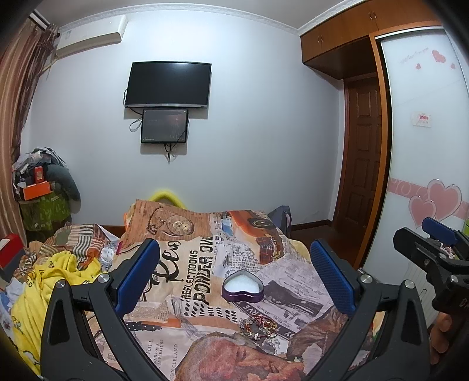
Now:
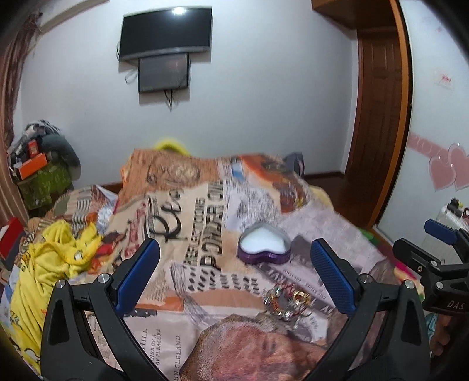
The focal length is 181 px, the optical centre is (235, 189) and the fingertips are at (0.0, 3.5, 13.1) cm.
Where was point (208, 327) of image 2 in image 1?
[198, 339]
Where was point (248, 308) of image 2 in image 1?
[227, 329]
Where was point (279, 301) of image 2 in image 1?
[251, 327]
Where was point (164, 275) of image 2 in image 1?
[167, 304]
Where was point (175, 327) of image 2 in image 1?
[174, 339]
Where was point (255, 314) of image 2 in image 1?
[232, 333]
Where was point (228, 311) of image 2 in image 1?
[213, 330]
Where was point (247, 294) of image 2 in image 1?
[228, 321]
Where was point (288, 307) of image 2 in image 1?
[258, 331]
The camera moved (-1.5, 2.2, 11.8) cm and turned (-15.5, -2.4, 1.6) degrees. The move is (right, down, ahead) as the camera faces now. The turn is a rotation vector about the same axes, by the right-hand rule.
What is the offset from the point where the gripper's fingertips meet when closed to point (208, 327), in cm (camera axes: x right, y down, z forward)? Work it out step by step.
Match in image 1: (198, 339)
Lens distortion: too large to triangulate
Depth ≈ 17.0 cm
Right of the camera ≈ -3.2 cm
Down from the camera ≈ 16.8 cm
Offset = (right, down, depth) − fingertips = (-3.2, 16.8, 17.0) − (0.0, 3.5, 13.1) = (-3.2, 13.3, 3.9) cm
Would the fingertips close on that exact spot? no
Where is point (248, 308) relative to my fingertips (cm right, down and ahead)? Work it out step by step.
Match in image 1: (227, 329)
Lens distortion: too large to triangulate
Depth ≈ 20.5 cm
Right of the camera ≈ 1.8 cm
Down from the camera ≈ 16.1 cm
Offset = (right, down, depth) − fingertips = (1.8, 16.1, 20.5) − (0.0, 3.5, 13.1) = (1.8, 12.6, 7.4) cm
Would the fingertips close on that exact spot? no
